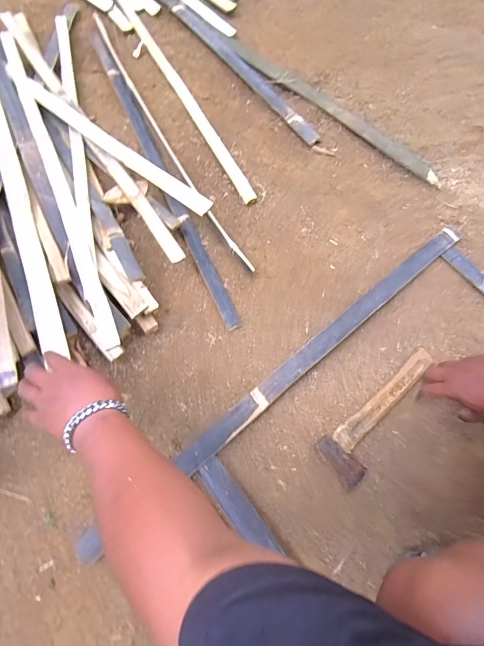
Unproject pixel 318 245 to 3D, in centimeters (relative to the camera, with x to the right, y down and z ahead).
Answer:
(15.5, -15.6, 75.5)

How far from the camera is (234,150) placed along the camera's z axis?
0.871 metres

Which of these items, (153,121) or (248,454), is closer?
(248,454)

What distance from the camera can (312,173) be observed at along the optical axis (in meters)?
0.827

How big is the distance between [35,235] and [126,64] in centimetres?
64.0

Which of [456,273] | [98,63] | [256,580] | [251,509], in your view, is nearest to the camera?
[256,580]

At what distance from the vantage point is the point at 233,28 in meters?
1.047

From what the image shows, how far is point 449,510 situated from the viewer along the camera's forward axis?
591 mm

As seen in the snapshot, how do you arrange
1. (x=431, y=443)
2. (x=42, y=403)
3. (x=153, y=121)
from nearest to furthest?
1. (x=42, y=403)
2. (x=431, y=443)
3. (x=153, y=121)

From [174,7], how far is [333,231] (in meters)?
0.873

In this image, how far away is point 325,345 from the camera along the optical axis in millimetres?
643

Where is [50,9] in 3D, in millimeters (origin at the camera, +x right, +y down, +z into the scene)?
(-557, -908, 1080)

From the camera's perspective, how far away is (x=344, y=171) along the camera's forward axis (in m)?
0.830

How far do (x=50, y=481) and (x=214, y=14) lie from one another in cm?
126.4

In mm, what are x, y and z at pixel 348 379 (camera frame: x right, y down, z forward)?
(192, 102, 662)

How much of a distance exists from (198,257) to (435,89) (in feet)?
2.570

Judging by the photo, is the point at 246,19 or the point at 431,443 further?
the point at 246,19

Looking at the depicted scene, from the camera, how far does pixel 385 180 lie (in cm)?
82.4

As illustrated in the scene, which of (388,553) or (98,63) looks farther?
(98,63)

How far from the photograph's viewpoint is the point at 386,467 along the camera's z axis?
1.993 ft

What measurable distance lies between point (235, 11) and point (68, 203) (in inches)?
34.38

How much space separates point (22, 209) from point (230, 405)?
50.9cm

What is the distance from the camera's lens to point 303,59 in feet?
3.328
